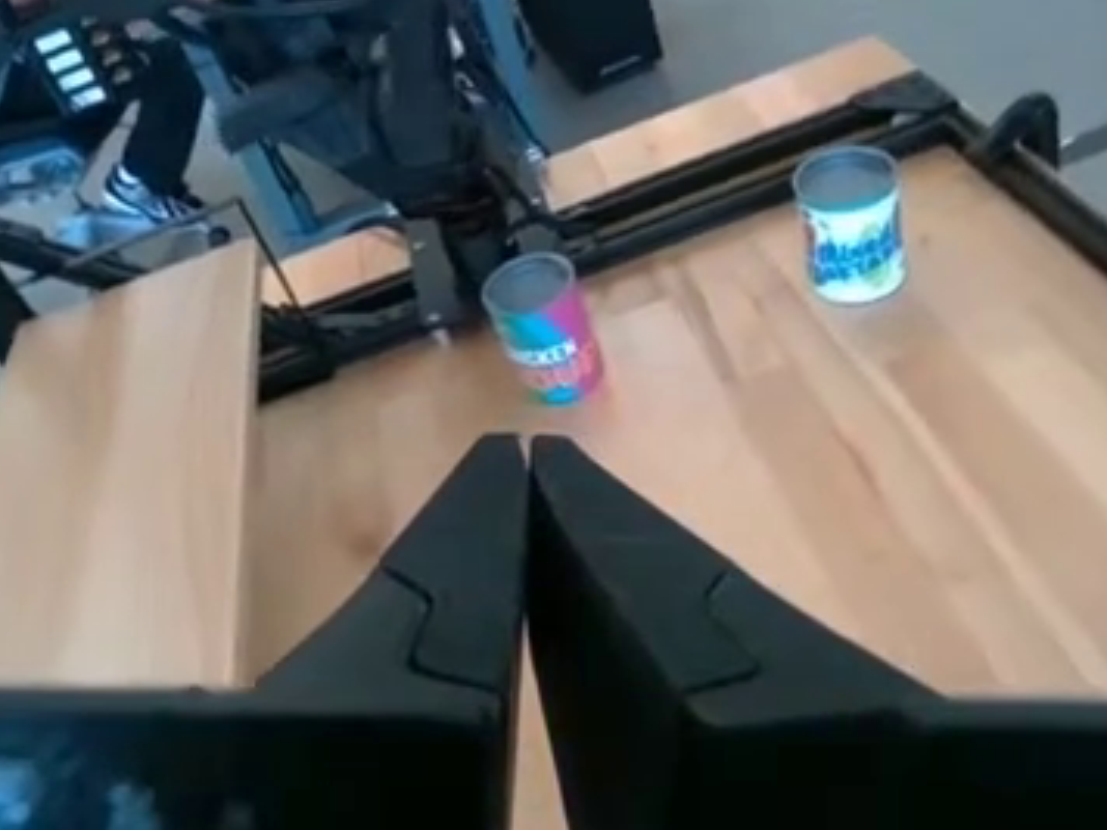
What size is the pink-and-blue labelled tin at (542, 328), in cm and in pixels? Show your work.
Real size ≈ 10.6 cm
Edges: (519, 256), (567, 401)
Size in pixels = sqrt((567 - 519)^2 + (401 - 256)^2) = 153 px
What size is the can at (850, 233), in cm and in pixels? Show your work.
Real size ≈ 10.4 cm
Edges: (843, 147), (857, 302)
Size in pixels = sqrt((857 - 843)^2 + (302 - 147)^2) = 156 px
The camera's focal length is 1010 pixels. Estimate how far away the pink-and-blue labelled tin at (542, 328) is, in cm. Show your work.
Distance from the camera = focal length * real size / size in pixels = 1010 * 10.6 / 153 = 70.0 cm
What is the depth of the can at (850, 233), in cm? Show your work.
Distance from the camera = focal length * real size / size in pixels = 1010 * 10.4 / 156 = 67.3 cm
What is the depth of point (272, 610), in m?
0.662
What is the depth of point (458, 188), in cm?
73.5
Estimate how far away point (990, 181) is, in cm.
72.3
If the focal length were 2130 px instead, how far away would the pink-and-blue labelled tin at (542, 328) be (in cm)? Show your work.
Distance from the camera = focal length * real size / size in pixels = 2130 * 10.6 / 153 = 147.6 cm
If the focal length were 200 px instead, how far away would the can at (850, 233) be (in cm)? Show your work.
Distance from the camera = focal length * real size / size in pixels = 200 * 10.4 / 156 = 13.3 cm
